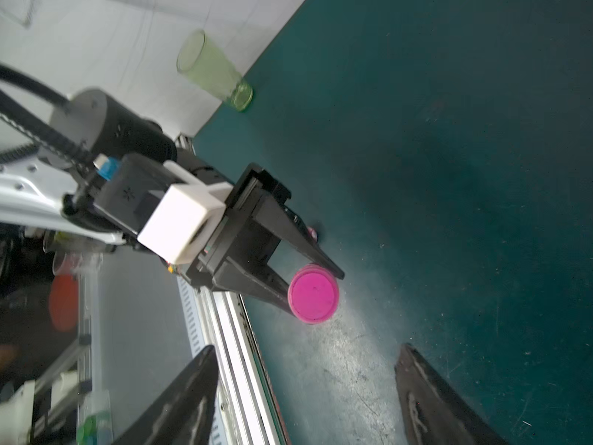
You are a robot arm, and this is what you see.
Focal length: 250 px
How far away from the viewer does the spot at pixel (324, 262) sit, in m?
0.182
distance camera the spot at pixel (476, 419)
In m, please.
0.062
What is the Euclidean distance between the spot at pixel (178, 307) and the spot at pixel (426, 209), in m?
0.509
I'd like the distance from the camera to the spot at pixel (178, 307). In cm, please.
54.1
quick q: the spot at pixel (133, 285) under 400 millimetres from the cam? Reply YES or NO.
NO
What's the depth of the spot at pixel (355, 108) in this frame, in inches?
16.6
